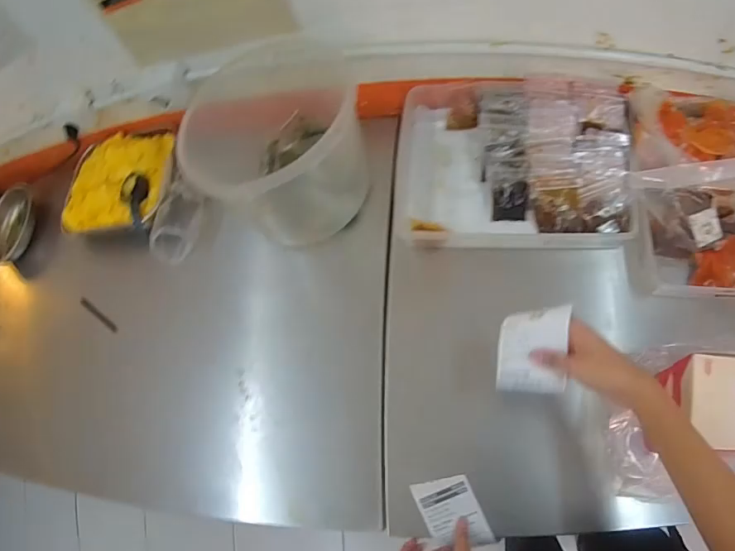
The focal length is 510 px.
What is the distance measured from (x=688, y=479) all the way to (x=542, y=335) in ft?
0.743

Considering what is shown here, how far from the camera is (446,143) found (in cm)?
83.5

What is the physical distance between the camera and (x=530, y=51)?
2.274ft

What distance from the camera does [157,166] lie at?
894 mm

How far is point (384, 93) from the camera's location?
84.0cm

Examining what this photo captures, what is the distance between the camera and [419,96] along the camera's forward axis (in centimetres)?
84.3

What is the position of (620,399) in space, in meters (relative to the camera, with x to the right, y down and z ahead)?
(0.249, 0.123, 0.450)

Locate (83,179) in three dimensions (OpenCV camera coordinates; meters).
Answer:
(-0.612, -0.211, 0.937)

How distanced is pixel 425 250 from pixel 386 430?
28.1cm

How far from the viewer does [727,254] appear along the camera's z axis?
2.101 ft

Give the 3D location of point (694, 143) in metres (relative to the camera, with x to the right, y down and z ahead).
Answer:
(0.496, -0.228, 0.663)

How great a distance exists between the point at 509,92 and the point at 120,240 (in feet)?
3.810

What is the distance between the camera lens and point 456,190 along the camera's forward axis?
2.644 feet

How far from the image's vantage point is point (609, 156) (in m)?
0.711

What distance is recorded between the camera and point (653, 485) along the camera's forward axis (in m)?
0.522
